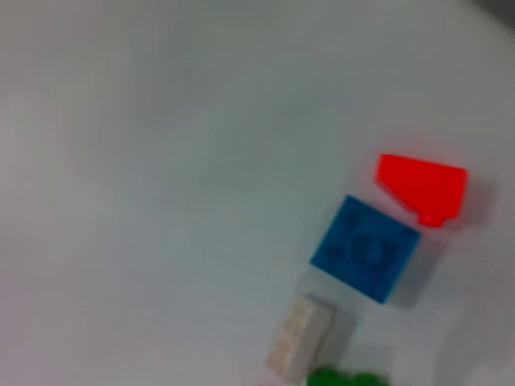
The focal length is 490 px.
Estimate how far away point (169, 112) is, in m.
0.216
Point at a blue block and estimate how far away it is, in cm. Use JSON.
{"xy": [365, 249], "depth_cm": 19.3}
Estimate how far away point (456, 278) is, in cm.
19.6
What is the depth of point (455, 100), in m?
0.203
